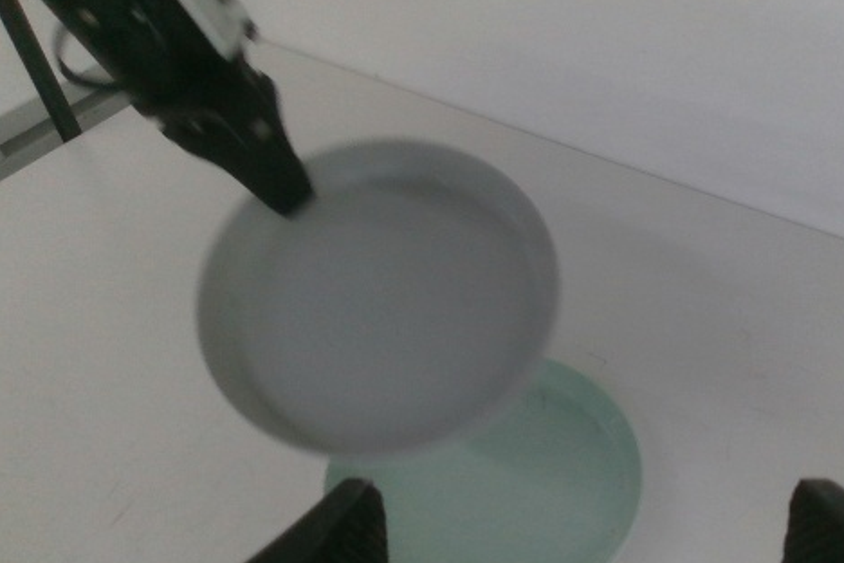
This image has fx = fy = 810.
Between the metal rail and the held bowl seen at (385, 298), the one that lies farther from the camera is the metal rail.
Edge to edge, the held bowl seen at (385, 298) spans 188 millimetres.
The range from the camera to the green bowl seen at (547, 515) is 475 millimetres.
